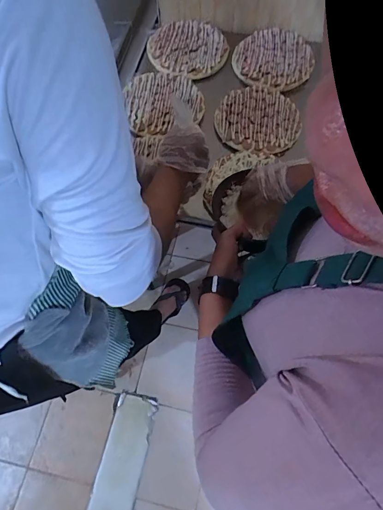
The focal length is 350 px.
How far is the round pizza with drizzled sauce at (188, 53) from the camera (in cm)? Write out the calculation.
Endpoints: (146, 49), (229, 49)
Physical span: about 21.7 cm
Apparent span = 229 - 146 = 83 px
Depth = focal length * physical span / apparent span = 350 * 21.7 / 83 = 91.5 cm
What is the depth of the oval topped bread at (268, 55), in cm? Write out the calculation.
Endpoints: (231, 61), (315, 60)
Physical span: about 21.7 cm
Apparent span = sqrt((315 - 231)^2 + (61 - 60)^2) = 84 px
Depth = focal length * physical span / apparent span = 350 * 21.7 / 84 = 90.4 cm
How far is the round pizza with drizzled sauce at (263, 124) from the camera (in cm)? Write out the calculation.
Endpoints: (213, 121), (301, 121)
Physical span: about 20.8 cm
Apparent span = 301 - 213 = 88 px
Depth = focal length * physical span / apparent span = 350 * 20.8 / 88 = 82.7 cm
